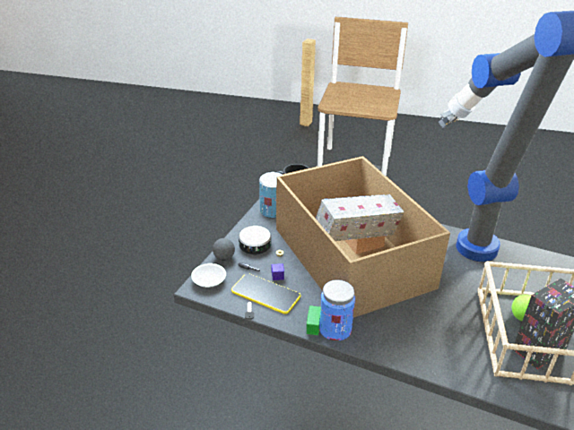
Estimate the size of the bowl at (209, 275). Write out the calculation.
Physical size: about 7.8 cm
Edge pixels: (192, 275), (224, 275)
Size in pixels = 224 - 192 = 32 px
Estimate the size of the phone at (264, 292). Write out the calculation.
Physical size: about 15.3 cm
Edge pixels: (238, 282), (295, 304)
Size in pixels = sqrt((295 - 238)^2 + (304 - 282)^2) = 61 px
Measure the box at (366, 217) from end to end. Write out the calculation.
Physical size: about 21.1 cm
Edge pixels: (318, 221), (402, 215)
Size in pixels = sqrt((402 - 318)^2 + (221 - 215)^2) = 84 px
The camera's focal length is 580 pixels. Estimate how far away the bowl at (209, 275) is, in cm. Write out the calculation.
Depth = focal length * physical size / size in pixels = 580 * 7.8 / 32 = 141.4 cm
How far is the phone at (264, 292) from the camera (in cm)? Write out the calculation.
Depth = focal length * physical size / size in pixels = 580 * 15.3 / 61 = 145.5 cm
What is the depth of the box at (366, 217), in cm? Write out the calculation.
Depth = focal length * physical size / size in pixels = 580 * 21.1 / 84 = 145.7 cm
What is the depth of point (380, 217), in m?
1.404
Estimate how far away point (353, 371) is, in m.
2.312
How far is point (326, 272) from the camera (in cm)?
134.9
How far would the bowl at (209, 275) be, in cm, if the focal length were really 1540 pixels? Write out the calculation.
Depth = focal length * physical size / size in pixels = 1540 * 7.8 / 32 = 375.4 cm
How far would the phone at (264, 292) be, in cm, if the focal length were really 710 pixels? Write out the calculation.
Depth = focal length * physical size / size in pixels = 710 * 15.3 / 61 = 178.1 cm
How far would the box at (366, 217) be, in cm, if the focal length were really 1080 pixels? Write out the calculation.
Depth = focal length * physical size / size in pixels = 1080 * 21.1 / 84 = 271.3 cm
